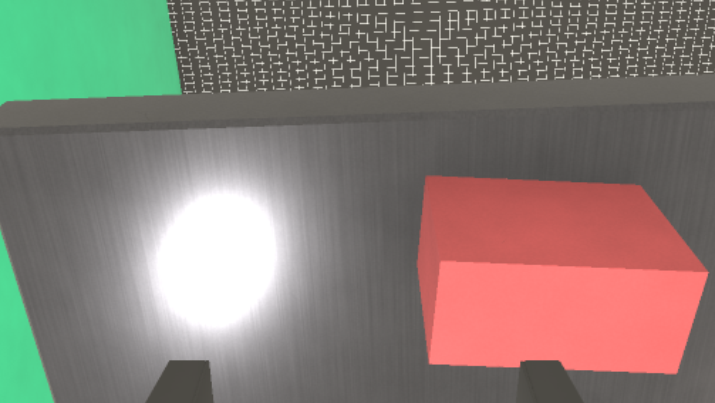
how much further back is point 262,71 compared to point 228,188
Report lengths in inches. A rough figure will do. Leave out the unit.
30

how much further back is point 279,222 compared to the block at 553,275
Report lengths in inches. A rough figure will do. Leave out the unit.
2

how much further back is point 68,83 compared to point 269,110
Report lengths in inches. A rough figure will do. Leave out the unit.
16

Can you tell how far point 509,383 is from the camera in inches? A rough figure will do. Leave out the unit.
10

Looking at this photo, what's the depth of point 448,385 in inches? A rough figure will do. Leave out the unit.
10

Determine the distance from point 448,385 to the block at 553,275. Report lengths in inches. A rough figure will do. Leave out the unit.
4

